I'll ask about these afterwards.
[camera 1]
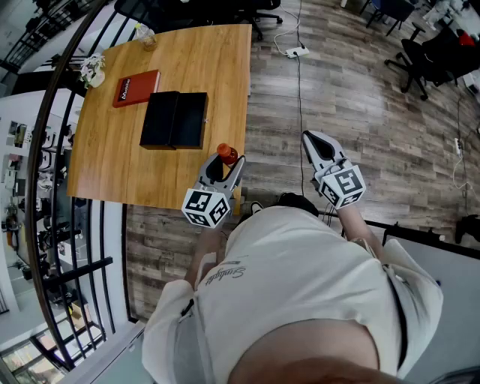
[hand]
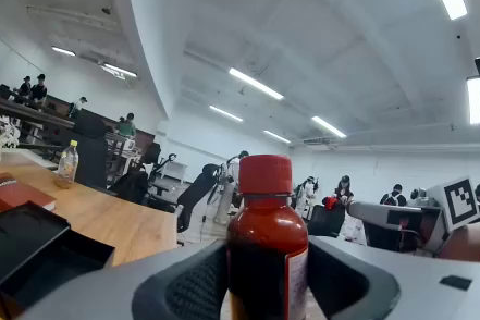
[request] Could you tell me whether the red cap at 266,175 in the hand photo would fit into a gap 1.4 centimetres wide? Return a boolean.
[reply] False
